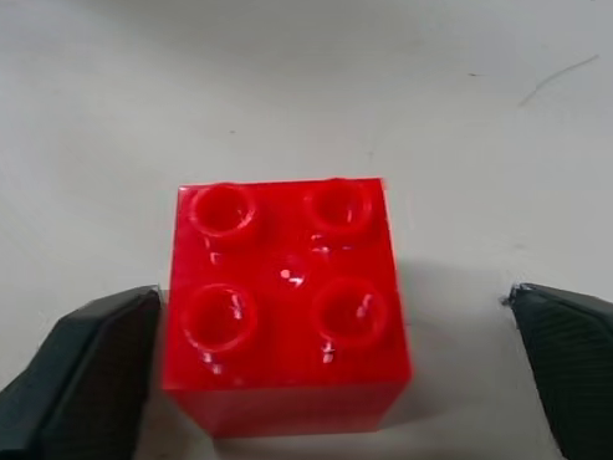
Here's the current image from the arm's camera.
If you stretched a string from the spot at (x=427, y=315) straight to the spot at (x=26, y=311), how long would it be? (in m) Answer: Best guess: 0.082 m.
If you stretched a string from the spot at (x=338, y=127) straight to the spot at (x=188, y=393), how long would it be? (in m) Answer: Best guess: 0.080 m.
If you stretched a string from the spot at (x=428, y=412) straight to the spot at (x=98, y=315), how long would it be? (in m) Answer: Best guess: 0.061 m.
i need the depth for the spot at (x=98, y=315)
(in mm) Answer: It's about 73 mm away.
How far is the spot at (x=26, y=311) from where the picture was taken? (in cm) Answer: I'd say 9.8 cm.
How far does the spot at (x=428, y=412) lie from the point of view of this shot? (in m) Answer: 0.091 m or so.
